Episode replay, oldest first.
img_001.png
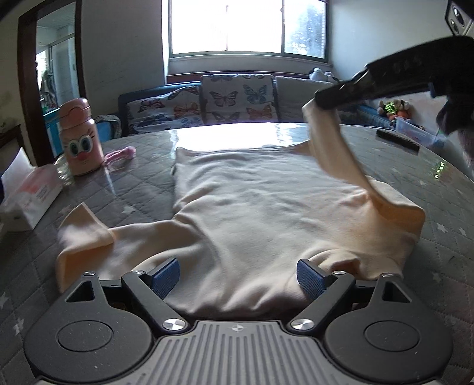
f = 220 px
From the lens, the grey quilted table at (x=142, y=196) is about 30 cm away.
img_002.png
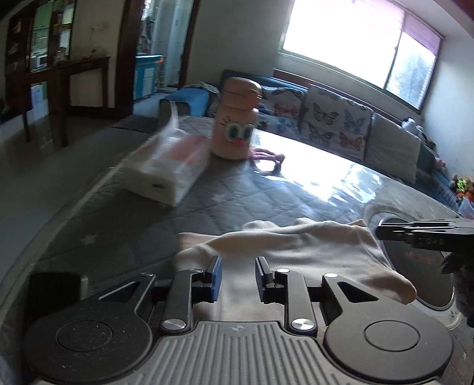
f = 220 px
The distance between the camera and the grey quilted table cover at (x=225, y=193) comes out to 34 cm.
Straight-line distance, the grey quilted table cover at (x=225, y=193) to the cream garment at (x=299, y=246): 14 cm.
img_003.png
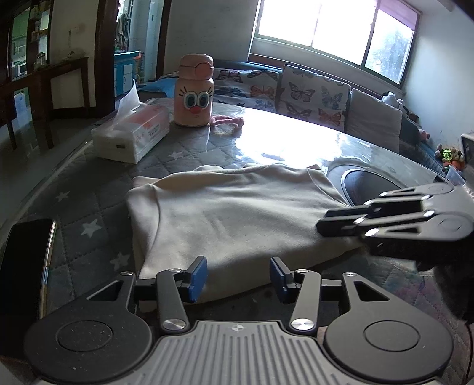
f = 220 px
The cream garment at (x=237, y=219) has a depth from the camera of 22 cm.
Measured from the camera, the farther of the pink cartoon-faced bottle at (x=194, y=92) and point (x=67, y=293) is the pink cartoon-faced bottle at (x=194, y=92).
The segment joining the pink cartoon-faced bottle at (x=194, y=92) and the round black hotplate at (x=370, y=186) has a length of 40 cm.
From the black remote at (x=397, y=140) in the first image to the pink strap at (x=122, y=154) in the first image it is 79 cm.
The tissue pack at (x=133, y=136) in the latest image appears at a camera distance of 28 cm.
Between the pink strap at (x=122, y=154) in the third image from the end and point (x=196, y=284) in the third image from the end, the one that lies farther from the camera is the pink strap at (x=122, y=154) in the third image from the end.
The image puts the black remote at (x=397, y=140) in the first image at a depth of 56 cm.
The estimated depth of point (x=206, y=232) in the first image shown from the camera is 22 cm.
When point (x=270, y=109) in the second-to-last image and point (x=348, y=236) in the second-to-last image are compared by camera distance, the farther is point (x=270, y=109) in the second-to-last image.
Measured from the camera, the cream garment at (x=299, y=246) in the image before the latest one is 26 cm away.
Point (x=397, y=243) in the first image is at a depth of 20 cm.
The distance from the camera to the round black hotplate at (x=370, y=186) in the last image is 40 cm.
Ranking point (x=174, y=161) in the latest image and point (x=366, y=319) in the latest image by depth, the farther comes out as point (x=174, y=161) in the latest image.
